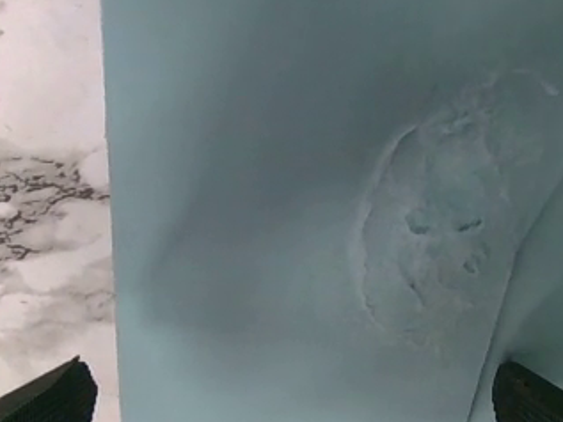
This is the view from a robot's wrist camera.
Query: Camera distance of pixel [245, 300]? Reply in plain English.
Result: From the lens, pixel [245, 300] is about 15.5 centimeters away.
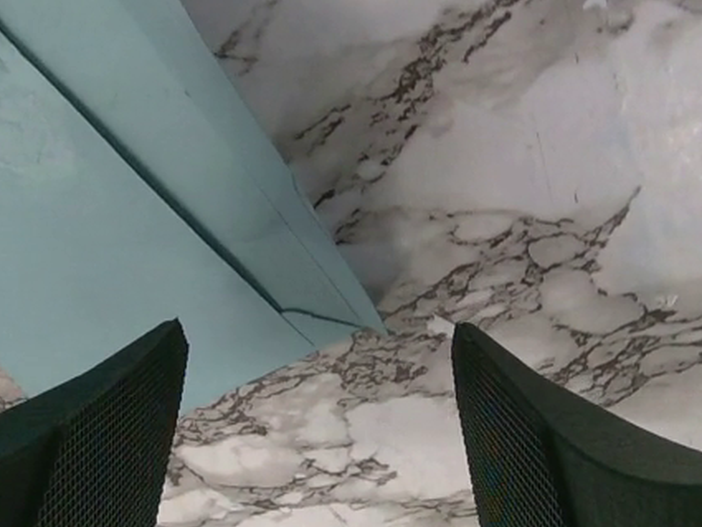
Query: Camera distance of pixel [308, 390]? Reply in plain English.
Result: From the lens, pixel [308, 390] is about 18.9 centimeters away.
